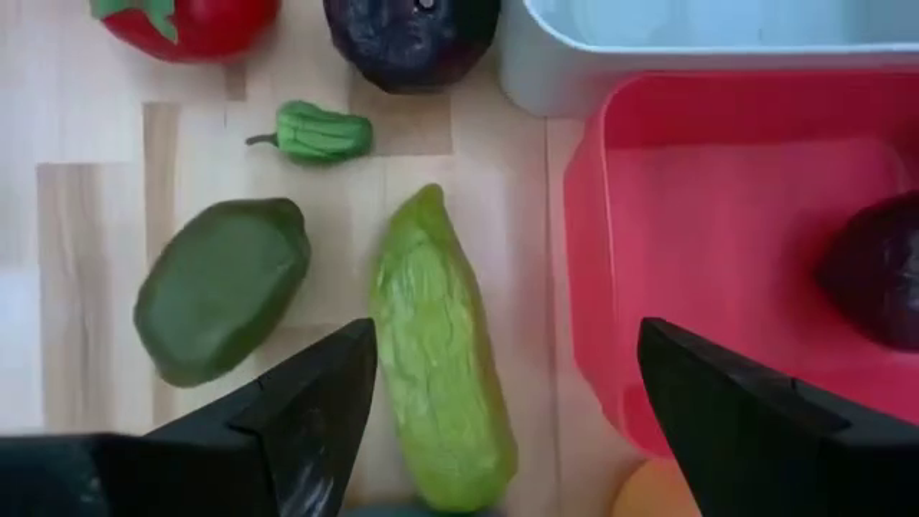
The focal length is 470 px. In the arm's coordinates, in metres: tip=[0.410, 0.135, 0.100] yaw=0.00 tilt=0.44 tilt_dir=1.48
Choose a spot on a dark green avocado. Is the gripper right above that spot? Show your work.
Dark green avocado: at (223, 289)
Where the gripper would land: (487, 325)
Offset right in the picture ≈ -0.092 m
Offset up in the picture ≈ 0.013 m
Picture right, in the arm's axes = (cos(yaw), sin(yaw)) = (cos(0.00), sin(0.00)) = (1.000, 0.000)
Picture up, in the arm's axes = (-sin(yaw), cos(yaw)) = (0.000, 1.000)
Move = offset right × picture right + offset up × picture up = -0.092 × (1.000, 0.000) + 0.013 × (0.000, 1.000) = (-0.092, 0.013) m
Goal = tip + move = (0.410, 0.135) + (-0.092, 0.013) = (0.318, 0.148) m
Length of the move = √((-0.092)² + 0.013²) = 0.093 m
Lined up (within 0.02 m)? 0.093 ≥ 0.02, so no
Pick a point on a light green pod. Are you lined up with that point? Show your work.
Light green pod: at (438, 352)
Where the gripper would land: (487, 325)
Offset right in the picture ≈ -0.018 m
Offset up in the picture ≈ -0.009 m
Picture right, in the arm's axes = (cos(yaw), sin(yaw)) = (cos(0.00), sin(0.00)) = (1.000, 0.000)
Picture up, in the arm's axes = (-sin(yaw), cos(yaw)) = (0.000, 1.000)
Move = offset right × picture right + offset up × picture up = -0.018 × (1.000, 0.000) + (-0.009) × (0.000, 1.000) = (-0.018, -0.009) m
Goal = tip + move = (0.410, 0.135) + (-0.018, -0.009) = (0.392, 0.126) m
Length of the move = √((-0.018)² + (-0.009)²) = 0.02012 m
Lined up (within 0.02 m)? 0.02012 ≥ 0.02, so no
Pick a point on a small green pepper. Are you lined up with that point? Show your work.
Small green pepper: at (319, 131)
Where the gripper would land: (487, 325)
Offset right in the picture ≈ -0.067 m
Offset up in the picture ≈ 0.077 m
Picture right, in the arm's axes = (cos(yaw), sin(yaw)) = (cos(0.00), sin(0.00)) = (1.000, 0.000)
Picture up, in the arm's axes = (-sin(yaw), cos(yaw)) = (0.000, 1.000)
Move = offset right × picture right + offset up × picture up = -0.067 × (1.000, 0.000) + 0.077 × (0.000, 1.000) = (-0.067, 0.077) m
Goal = tip + move = (0.410, 0.135) + (-0.067, 0.077) = (0.343, 0.212) m
Length of the move = √((-0.067)² + 0.077²) = 0.102 m
Lined up (within 0.02 m)? 0.102 ≥ 0.02, so no
